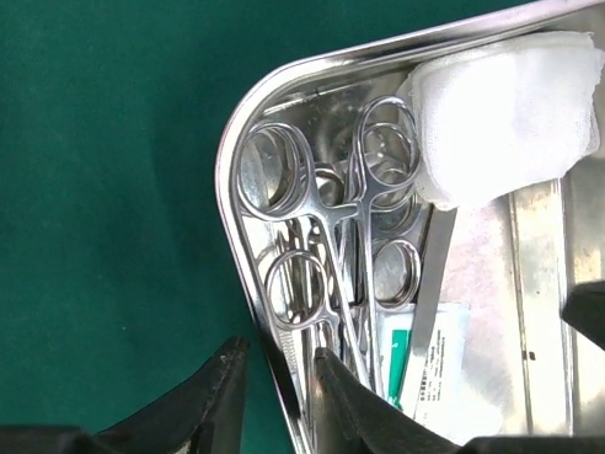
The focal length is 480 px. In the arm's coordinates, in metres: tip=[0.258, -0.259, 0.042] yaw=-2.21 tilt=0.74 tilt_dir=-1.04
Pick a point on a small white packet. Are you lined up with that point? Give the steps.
Small white packet: pixel (433, 359)
Spot straight below the gripper: (266, 344)
Error right in the image ≈ 0.076 m
Error up in the image ≈ -0.016 m
Image right, in the arm's axes = (cos(yaw), sin(yaw)) = (cos(-2.21), sin(-2.21)) = (-0.597, -0.803)
Image up, in the arm's axes = (-sin(yaw), cos(yaw)) = (0.803, -0.597)
Move = error right · image right + error up · image up = 0.076 · (-0.597, -0.803) + (-0.016) · (0.803, -0.597) = (-0.058, -0.051) m
Goal = tip + move = (0.258, -0.259) + (-0.058, -0.051) = (0.200, -0.310) m
Length of the move = √((-0.058)² + (-0.051)²) = 0.077 m
Lined up (within 0.02 m)? 0.077 ≥ 0.02, so no
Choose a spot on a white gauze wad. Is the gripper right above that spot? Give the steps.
White gauze wad: pixel (507, 113)
Spot straight below the gripper: (266, 344)
Error right in the image ≈ 0.084 m
Error up in the image ≈ 0.078 m
Image right, in the arm's axes = (cos(yaw), sin(yaw)) = (cos(-2.21), sin(-2.21)) = (-0.597, -0.803)
Image up, in the arm's axes = (-sin(yaw), cos(yaw)) = (0.803, -0.597)
Move = error right · image right + error up · image up = 0.084 · (-0.597, -0.803) + 0.078 · (0.803, -0.597) = (0.012, -0.114) m
Goal = tip + move = (0.258, -0.259) + (0.012, -0.114) = (0.270, -0.373) m
Length of the move = √(0.012² + (-0.114)²) = 0.115 m
Lined up (within 0.02 m)? 0.115 ≥ 0.02, so no
